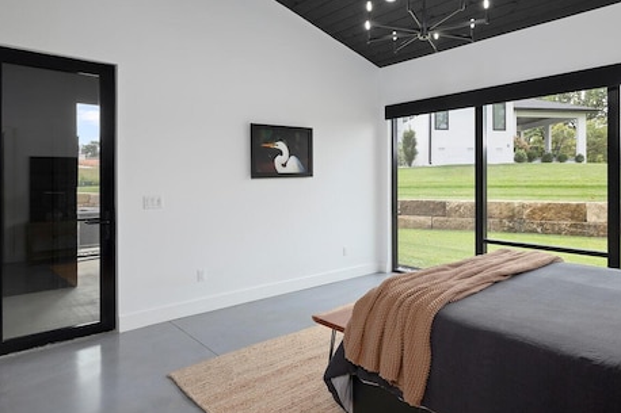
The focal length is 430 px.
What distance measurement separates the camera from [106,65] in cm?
374

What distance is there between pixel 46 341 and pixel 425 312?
312cm

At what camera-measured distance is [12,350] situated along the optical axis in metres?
3.50

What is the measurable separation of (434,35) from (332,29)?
2405mm

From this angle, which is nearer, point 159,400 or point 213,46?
point 159,400

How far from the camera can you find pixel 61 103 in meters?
3.61

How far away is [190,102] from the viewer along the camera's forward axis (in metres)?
4.14

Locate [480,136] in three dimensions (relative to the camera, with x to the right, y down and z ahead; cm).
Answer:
(189, -78, 458)

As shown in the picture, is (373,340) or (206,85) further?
(206,85)

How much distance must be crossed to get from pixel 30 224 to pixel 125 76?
1407mm

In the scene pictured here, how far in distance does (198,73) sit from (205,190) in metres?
1.13

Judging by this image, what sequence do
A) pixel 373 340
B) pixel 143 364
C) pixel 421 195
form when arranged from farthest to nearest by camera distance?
1. pixel 421 195
2. pixel 143 364
3. pixel 373 340

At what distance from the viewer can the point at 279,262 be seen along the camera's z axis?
4881 mm

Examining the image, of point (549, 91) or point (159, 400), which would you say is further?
point (549, 91)

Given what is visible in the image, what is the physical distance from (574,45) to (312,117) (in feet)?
9.13

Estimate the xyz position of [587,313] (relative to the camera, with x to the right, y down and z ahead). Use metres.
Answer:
(1.28, 0.49, 1.92)

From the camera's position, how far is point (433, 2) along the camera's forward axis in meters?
3.93

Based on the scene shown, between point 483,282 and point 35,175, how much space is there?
3.41m

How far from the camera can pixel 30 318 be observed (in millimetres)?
3606

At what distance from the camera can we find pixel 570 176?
3954 millimetres

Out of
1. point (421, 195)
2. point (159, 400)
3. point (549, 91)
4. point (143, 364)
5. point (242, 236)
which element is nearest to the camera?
point (159, 400)

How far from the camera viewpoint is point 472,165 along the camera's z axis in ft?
15.6

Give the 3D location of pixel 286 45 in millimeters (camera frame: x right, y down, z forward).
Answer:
(-259, -1827, 4765)
